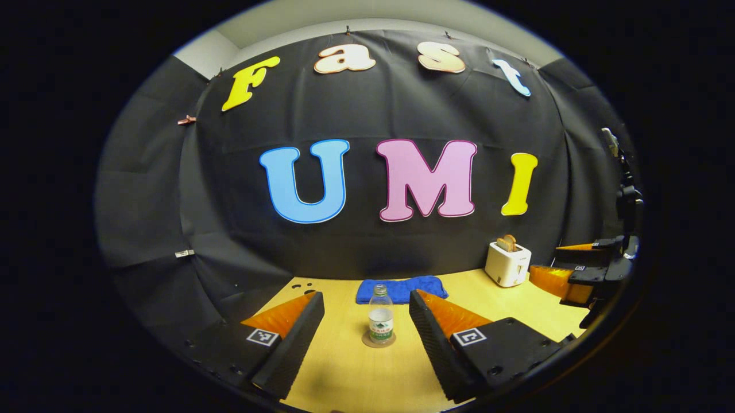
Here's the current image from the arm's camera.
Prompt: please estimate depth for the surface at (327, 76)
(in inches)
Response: 20.0in

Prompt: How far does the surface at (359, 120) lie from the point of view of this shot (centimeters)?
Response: 54.6cm

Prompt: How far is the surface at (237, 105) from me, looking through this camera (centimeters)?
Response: 53.5cm

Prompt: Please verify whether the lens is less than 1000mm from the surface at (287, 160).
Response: yes

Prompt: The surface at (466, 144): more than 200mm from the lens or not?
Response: yes

